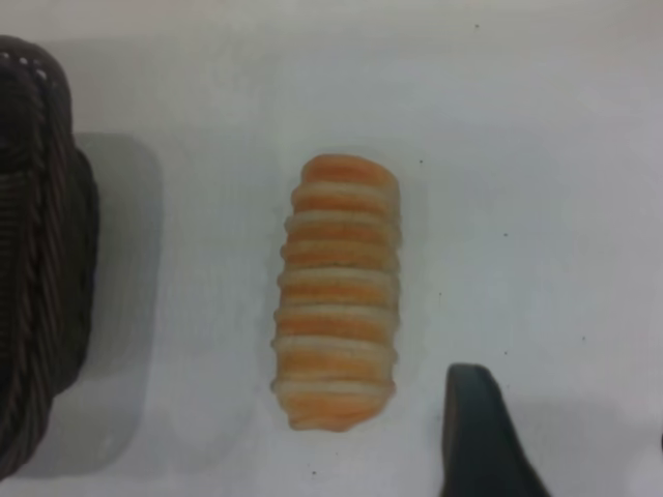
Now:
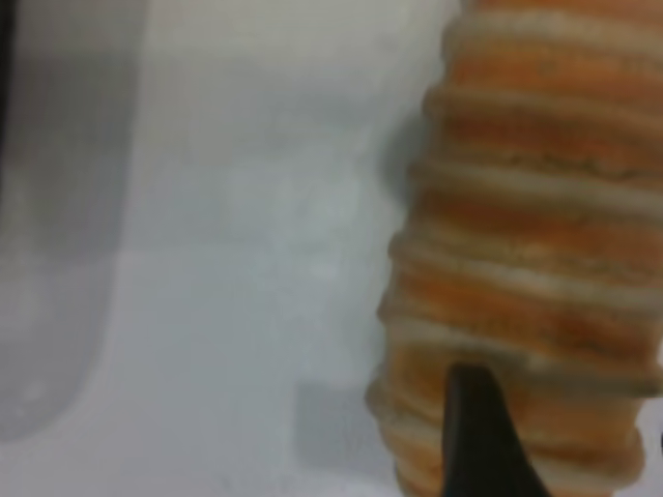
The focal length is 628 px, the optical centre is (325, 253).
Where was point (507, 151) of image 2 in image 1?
[309, 263]
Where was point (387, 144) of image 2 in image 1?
[278, 279]
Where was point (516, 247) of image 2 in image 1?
[316, 297]
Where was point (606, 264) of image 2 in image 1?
[349, 297]
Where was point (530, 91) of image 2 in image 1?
[315, 241]
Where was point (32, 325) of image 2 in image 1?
[113, 387]
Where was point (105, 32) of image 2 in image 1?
[148, 249]
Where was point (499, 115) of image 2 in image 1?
[306, 251]
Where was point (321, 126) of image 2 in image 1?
[247, 276]
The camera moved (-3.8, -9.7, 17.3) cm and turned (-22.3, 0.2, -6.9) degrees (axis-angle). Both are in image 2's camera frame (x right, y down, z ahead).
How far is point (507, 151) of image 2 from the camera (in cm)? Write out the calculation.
Match in image 1: (309, 263)
Lens distortion: small
With the camera's turn undone = (309, 263) rotated by (22.3, -0.2, 6.9) degrees = (320, 5)
Parallax in x = 320 - 507 = -187 px
Pixels from centre = 320 - 325 = -5 px
Depth = (focal length * move right - pixels from centre * move ahead) / parallax = (628 * (-3.8) - (-5) * 17.3) / (-187) = (-2386.4 - (-86.5)) / (-187) = -2299.9 / (-187) = 12.3 cm
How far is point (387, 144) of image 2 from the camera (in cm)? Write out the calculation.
Match in image 1: (278, 279)
Lens distortion: small
With the camera's turn undone = (278, 279) rotated by (22.3, -0.2, 6.9) degrees = (285, 19)
Parallax in y = 19 - 144 = -125 px
Pixels from centre = 19 - 253 = -234 px
Depth = (focal length * move down - pixels from centre * move ahead) / parallax = (628 * (-9.7) - (-234) * 17.3) / (-125) = (-6091.6 - (-4048.2)) / (-125) = -2043.4 / (-125) = 16.3 cm
